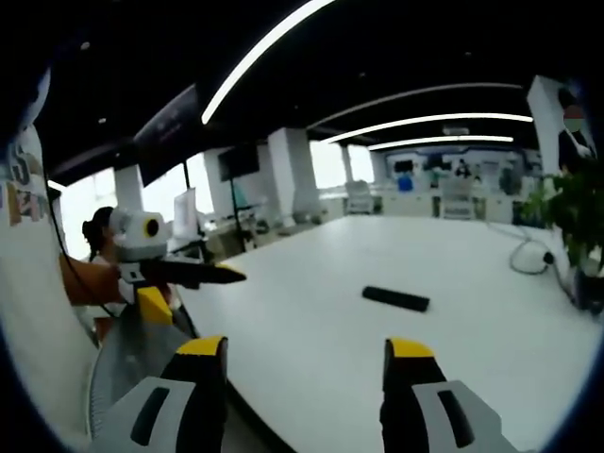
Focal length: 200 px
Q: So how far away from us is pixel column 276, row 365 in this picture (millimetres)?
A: 264
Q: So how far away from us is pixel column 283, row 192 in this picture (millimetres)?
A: 4384
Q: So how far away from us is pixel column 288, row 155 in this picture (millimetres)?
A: 4013
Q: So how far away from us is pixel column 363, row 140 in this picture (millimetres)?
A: 4897
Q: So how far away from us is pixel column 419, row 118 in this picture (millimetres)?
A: 3343
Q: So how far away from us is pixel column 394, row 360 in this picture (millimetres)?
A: 78
